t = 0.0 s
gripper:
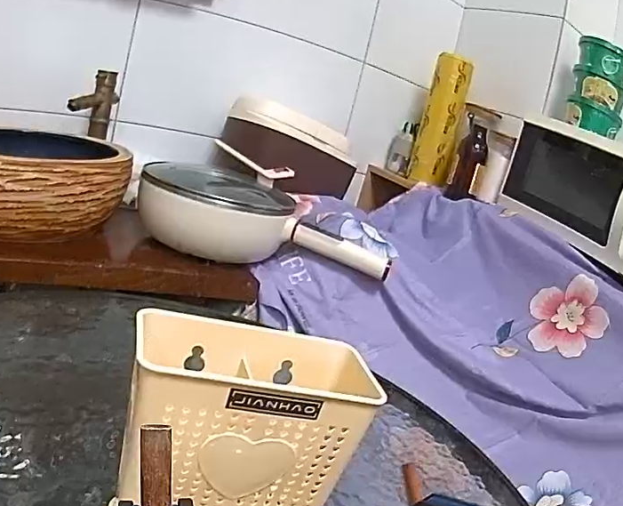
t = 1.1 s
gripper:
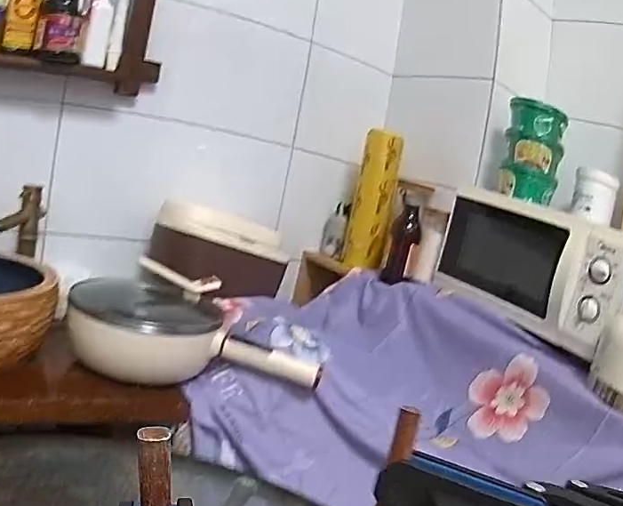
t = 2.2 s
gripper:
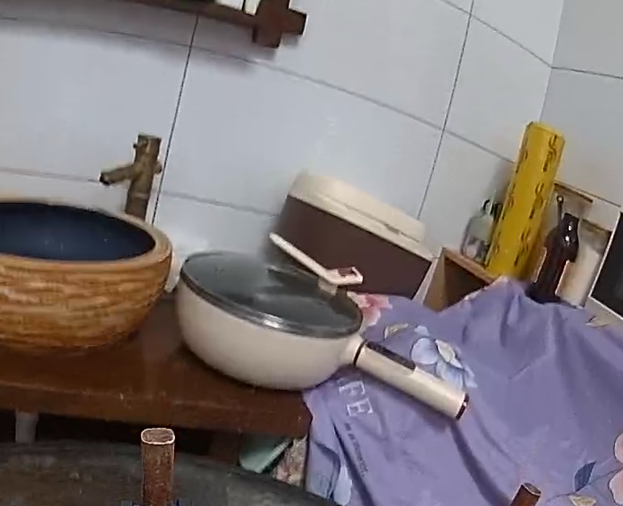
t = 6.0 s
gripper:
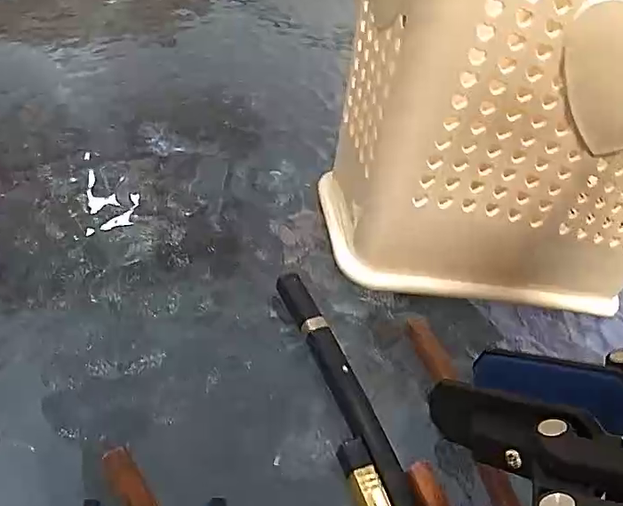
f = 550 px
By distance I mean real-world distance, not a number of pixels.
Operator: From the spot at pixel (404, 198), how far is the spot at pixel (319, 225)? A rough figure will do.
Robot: 5 cm
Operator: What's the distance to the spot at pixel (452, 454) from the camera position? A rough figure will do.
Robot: 15 cm
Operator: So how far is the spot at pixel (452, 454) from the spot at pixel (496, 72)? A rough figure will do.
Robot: 10 cm
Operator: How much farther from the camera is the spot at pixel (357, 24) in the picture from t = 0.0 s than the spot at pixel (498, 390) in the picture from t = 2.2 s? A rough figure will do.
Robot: 48 cm
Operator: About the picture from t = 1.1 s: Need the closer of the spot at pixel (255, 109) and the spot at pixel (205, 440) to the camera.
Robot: the spot at pixel (205, 440)
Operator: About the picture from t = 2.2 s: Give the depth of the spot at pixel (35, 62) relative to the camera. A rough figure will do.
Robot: 88 cm
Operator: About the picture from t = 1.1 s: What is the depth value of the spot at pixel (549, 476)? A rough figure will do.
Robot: 78 cm
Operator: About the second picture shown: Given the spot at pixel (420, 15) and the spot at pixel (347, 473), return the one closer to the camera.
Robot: the spot at pixel (347, 473)
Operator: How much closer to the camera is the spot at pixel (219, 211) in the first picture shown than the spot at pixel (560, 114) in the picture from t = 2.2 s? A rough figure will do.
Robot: 41 cm
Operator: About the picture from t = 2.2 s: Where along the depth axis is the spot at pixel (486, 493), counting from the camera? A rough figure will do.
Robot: 73 cm
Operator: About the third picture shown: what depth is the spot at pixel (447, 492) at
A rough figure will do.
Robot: 73 cm
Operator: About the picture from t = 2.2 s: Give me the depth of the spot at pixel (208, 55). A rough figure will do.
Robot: 100 cm
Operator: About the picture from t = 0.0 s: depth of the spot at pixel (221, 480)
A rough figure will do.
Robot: 29 cm
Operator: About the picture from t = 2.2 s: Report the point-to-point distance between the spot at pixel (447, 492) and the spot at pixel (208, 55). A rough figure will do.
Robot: 86 cm
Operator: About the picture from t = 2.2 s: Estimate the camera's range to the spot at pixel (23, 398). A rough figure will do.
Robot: 58 cm
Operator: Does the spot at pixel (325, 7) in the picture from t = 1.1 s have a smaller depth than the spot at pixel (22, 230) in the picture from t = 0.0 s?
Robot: no
